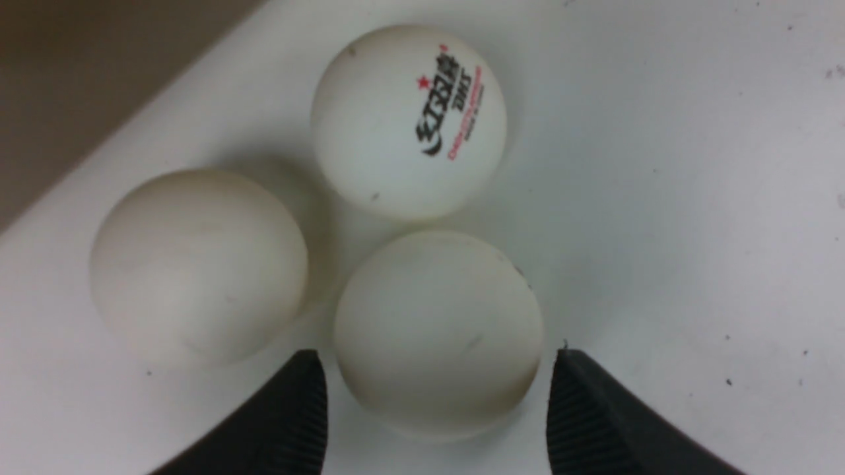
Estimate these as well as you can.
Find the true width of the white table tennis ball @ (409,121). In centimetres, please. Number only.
3.7
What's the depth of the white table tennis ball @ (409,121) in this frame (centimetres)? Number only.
10.5
